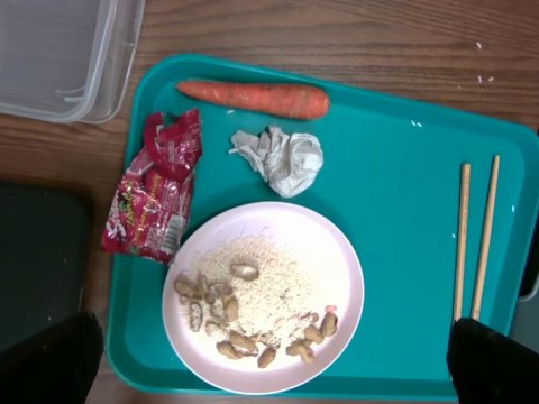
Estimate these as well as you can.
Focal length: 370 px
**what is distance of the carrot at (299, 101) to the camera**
30.6 centimetres

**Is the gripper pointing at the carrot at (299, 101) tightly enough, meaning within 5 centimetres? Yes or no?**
yes

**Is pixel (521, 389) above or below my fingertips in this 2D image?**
below

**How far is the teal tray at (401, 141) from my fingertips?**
30.5 centimetres

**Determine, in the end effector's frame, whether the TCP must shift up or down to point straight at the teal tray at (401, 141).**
down

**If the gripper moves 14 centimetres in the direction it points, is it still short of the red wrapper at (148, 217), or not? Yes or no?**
yes

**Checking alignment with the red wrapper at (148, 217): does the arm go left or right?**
left

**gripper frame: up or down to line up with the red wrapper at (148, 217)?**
down

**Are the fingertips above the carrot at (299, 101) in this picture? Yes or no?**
no

